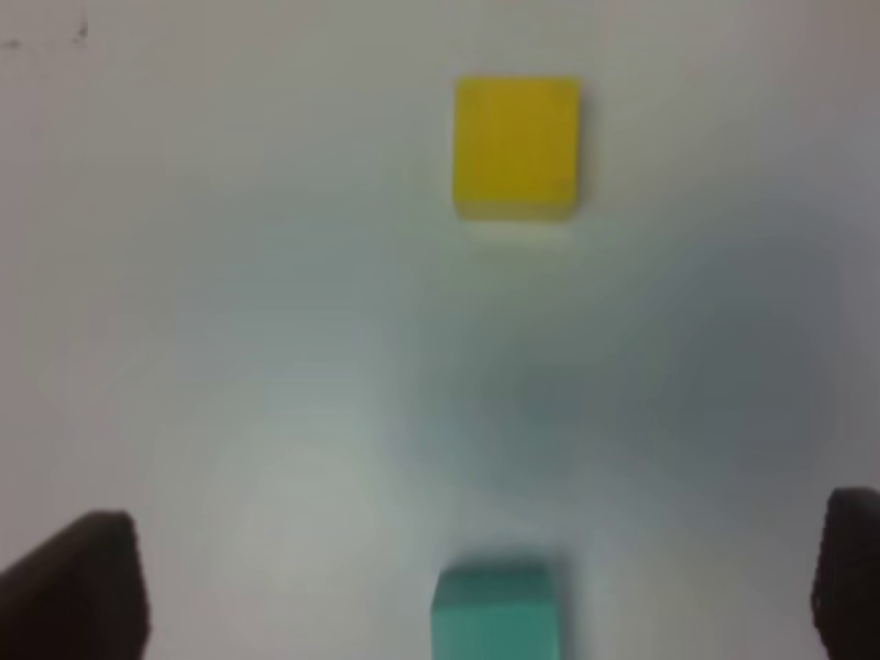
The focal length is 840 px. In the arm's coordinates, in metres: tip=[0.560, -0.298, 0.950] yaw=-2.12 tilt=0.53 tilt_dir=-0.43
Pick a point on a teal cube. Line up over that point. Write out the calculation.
Teal cube: at (495, 613)
Going straight down, the gripper lands at: (466, 479)
Offset right in the picture ≈ 0.008 m
Offset up in the picture ≈ -0.041 m
Picture right, in the arm's axes = (cos(yaw), sin(yaw)) = (cos(-2.12), sin(-2.12)) = (-0.522, -0.853)
Picture up, in the arm's axes = (-sin(yaw), cos(yaw)) = (0.853, -0.522)
Move = offset right · picture right + offset up · picture up = 0.008 · (-0.522, -0.853) + (-0.041) · (0.853, -0.522) = (-0.039, 0.015) m
New position = tip + move = (0.560, -0.298) + (-0.039, 0.015) = (0.521, -0.283) m
Distance to move = √((-0.039)² + 0.015²) = 0.042 m
Lined up to begin with (within 0.02 m)? 0.042 ≥ 0.02, so no
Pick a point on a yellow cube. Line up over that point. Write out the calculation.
Yellow cube: at (517, 147)
Going straight down, the gripper lands at: (466, 479)
Offset right in the picture ≈ 0.017 m
Offset up in the picture ≈ 0.108 m
Picture right, in the arm's axes = (cos(yaw), sin(yaw)) = (cos(-2.12), sin(-2.12)) = (-0.522, -0.853)
Picture up, in the arm's axes = (-sin(yaw), cos(yaw)) = (0.853, -0.522)
Move = offset right · picture right + offset up · picture up = 0.017 · (-0.522, -0.853) + 0.108 · (0.853, -0.522) = (0.083, -0.071) m
New position = tip + move = (0.560, -0.298) + (0.083, -0.071) = (0.643, -0.369) m
Distance to move = √(0.083² + (-0.071)²) = 0.109 m
Lined up to begin with (within 0.02 m)? 0.109 ≥ 0.02, so no
